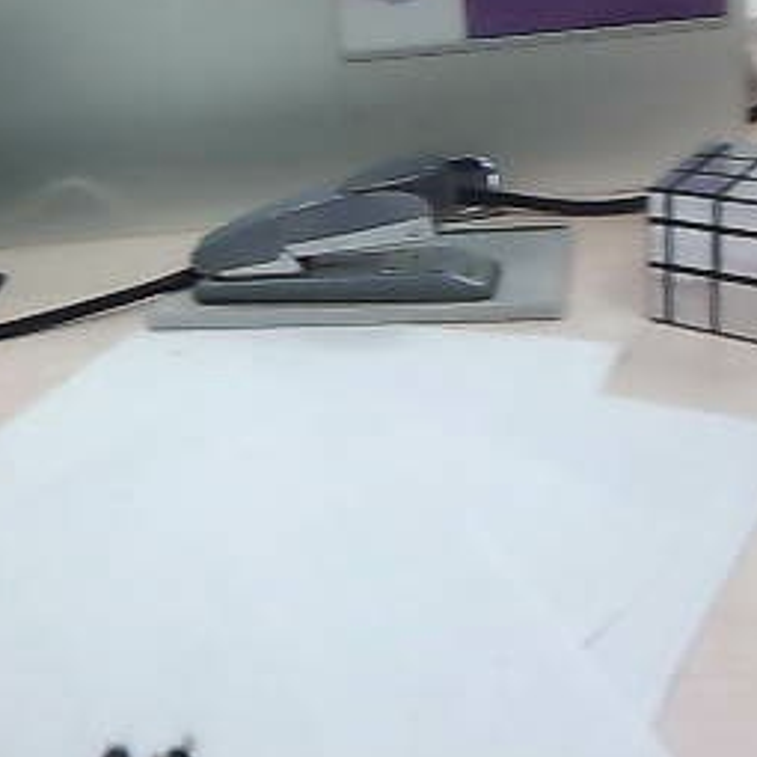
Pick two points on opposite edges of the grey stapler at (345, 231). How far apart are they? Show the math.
Physical size ≈ 5.3 cm
Opposite edges: (345, 180), (346, 301)
Size in pixels = √((346 - 345)² + (301 - 180)²) = 121 px
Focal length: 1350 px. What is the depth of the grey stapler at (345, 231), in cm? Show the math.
Depth = focal length · physical size / size in pixels = 1350 · 5.3 / 121 = 59.1 cm
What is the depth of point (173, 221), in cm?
70.5
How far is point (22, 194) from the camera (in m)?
0.712
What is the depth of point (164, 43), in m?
0.666
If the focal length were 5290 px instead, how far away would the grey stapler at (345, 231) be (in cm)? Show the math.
Depth = focal length · physical size / size in pixels = 5290 · 5.3 / 121 = 231.7 cm
